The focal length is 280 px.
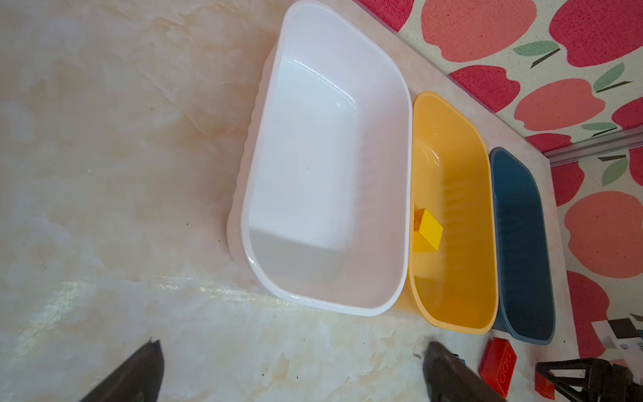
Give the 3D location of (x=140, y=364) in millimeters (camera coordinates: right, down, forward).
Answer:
(-54, 45, 77)

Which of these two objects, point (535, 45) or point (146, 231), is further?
point (535, 45)

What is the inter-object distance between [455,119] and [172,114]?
33.7cm

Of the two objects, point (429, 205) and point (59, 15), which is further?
point (429, 205)

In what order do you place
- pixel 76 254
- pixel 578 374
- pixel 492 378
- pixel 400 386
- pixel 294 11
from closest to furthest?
pixel 76 254, pixel 294 11, pixel 400 386, pixel 492 378, pixel 578 374

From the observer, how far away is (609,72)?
1.859 ft

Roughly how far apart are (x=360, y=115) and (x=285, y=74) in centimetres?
10.5

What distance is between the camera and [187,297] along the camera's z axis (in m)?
0.20

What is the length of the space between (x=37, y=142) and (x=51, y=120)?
1.7 cm

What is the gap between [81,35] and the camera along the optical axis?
185 mm

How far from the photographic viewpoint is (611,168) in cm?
74.1

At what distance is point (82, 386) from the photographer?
0.16 meters

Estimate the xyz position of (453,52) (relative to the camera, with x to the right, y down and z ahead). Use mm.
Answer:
(235, -252, 529)

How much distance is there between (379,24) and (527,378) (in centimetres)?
58.1

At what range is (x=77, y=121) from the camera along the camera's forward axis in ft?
0.58

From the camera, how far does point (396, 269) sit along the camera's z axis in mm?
260

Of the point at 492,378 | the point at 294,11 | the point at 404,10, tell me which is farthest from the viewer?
the point at 404,10

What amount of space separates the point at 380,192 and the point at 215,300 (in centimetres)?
19.0

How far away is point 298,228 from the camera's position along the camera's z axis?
0.27m

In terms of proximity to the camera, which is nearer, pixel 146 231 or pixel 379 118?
pixel 146 231

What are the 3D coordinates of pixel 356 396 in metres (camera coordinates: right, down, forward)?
(0.033, 0.181, 0.282)

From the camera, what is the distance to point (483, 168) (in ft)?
1.31

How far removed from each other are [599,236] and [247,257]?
893 mm
